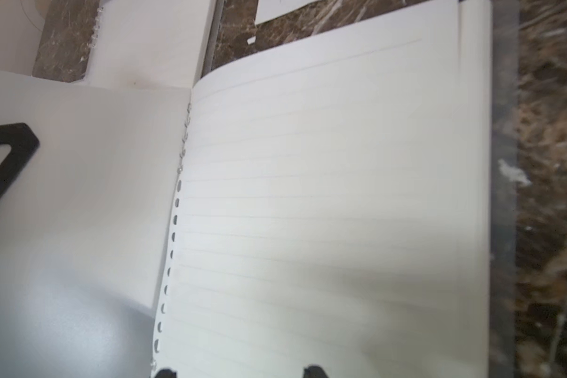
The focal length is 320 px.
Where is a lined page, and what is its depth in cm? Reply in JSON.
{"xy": [327, 262], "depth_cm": 13.1}
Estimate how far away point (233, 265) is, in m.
0.163
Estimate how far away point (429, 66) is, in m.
0.120
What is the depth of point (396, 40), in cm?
13.0
